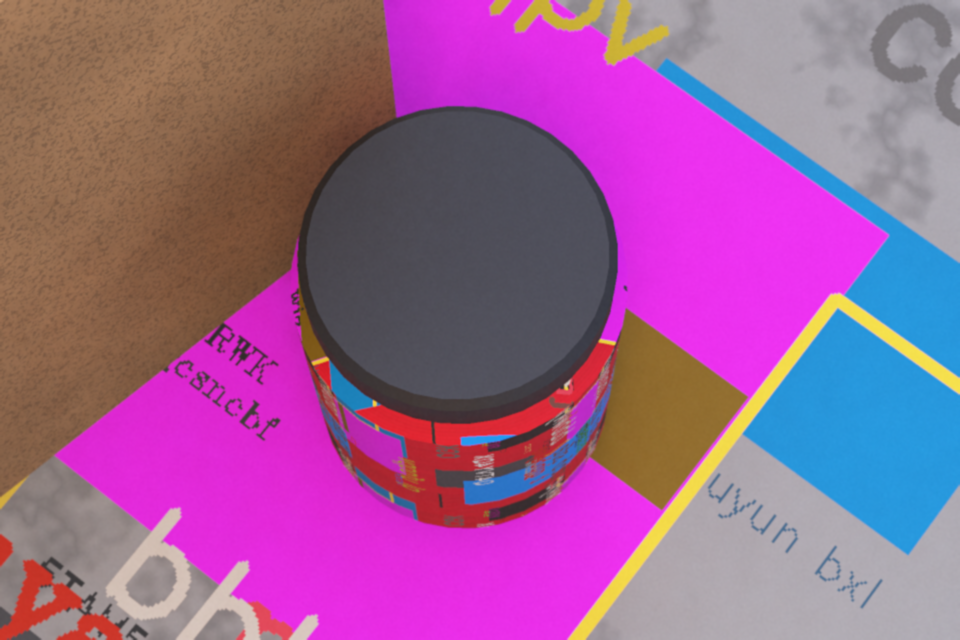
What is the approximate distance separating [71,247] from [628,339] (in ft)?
0.544

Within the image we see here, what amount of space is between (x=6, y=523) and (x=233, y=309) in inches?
3.10

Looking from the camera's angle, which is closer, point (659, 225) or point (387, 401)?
point (387, 401)

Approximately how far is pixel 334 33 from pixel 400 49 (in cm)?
12.5

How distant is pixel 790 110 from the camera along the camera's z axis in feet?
2.004

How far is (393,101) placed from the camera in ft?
1.810

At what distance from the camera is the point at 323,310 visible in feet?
1.560

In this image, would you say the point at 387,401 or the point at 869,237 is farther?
the point at 869,237

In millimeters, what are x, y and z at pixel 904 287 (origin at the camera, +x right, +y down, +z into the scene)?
(110, -8, 597)

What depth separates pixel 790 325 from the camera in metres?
0.594

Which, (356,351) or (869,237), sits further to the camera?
(869,237)

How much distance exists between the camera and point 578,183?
1.585 feet

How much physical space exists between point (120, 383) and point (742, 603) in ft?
0.542

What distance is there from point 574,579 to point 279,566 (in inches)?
2.92

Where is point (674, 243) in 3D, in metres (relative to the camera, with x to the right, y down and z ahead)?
(0.051, -0.020, 0.601)

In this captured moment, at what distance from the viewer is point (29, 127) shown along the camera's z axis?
1.398 ft

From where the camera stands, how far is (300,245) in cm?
48.1

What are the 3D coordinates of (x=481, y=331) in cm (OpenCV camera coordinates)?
(0.0, 0.2, 47.4)

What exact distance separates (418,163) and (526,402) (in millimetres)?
55

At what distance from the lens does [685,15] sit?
61.9 cm

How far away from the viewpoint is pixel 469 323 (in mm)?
475
